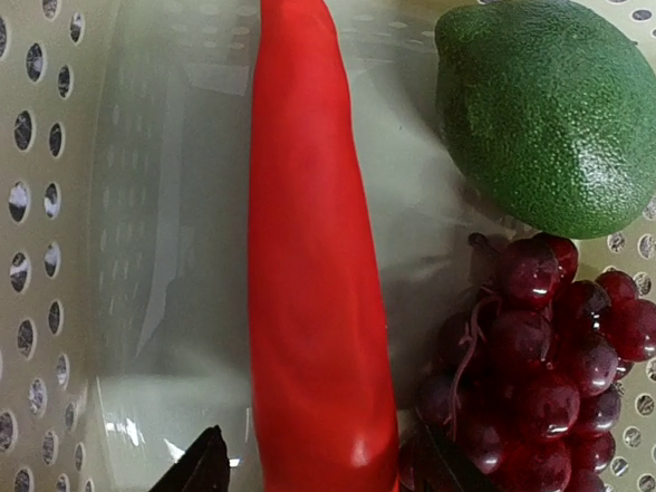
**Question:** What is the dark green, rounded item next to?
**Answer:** It is next to the bunch of dark red grapes, just above them in the view.

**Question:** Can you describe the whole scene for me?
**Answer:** A pale basket with holes in its sides holds a long, shiny red pepper, a bunch of dark red grapes and a green avocado-like fruit. The pepper runs down the middle, with the other two on the right. Dark gripper fingertips show at the bottom edge.

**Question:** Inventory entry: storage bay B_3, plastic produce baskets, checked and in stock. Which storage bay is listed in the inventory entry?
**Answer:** B_3

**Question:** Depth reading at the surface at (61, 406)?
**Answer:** 8.2 cm

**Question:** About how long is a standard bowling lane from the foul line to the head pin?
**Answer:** About 18 metres (60 feet)

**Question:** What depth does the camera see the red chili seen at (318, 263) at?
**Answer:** 6.9 cm

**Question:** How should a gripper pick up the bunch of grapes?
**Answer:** Gently, with a light grip

